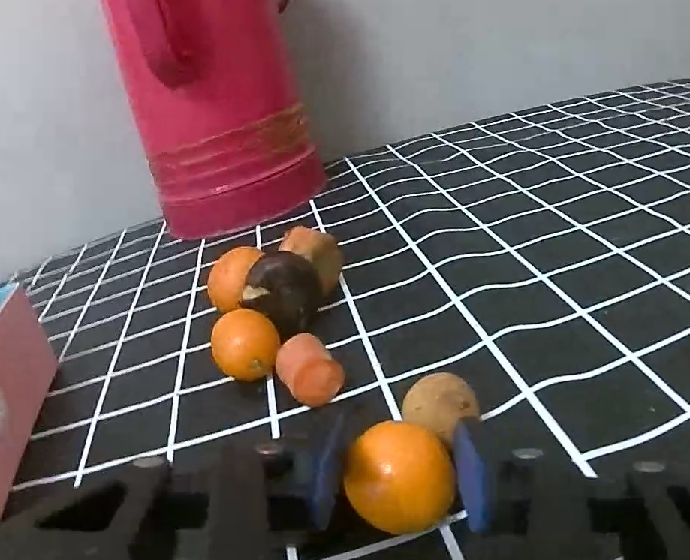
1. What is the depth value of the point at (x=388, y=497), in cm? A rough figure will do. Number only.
14
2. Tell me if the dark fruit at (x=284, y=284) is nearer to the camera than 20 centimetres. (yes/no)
no
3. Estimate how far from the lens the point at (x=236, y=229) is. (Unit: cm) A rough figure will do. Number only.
44
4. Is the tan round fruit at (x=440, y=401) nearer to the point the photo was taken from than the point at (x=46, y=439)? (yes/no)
yes
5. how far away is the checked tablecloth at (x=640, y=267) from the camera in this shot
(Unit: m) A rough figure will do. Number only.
0.24
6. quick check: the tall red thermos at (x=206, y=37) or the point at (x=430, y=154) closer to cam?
tall red thermos at (x=206, y=37)
